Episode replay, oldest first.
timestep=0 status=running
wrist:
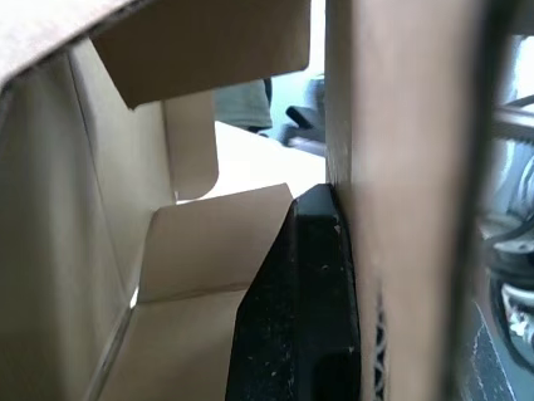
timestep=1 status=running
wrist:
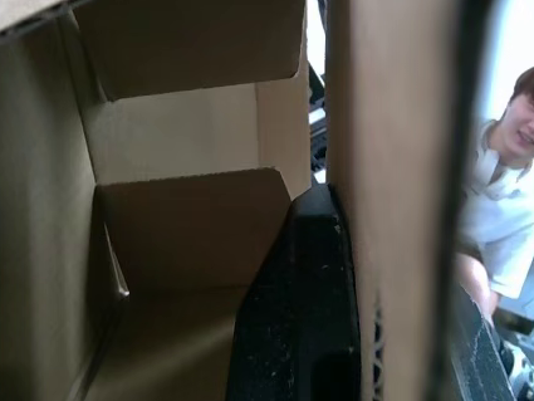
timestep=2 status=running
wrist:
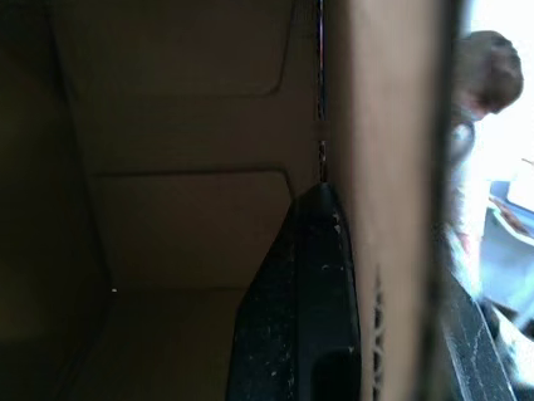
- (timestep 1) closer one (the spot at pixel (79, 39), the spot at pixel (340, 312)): spot at pixel (340, 312)
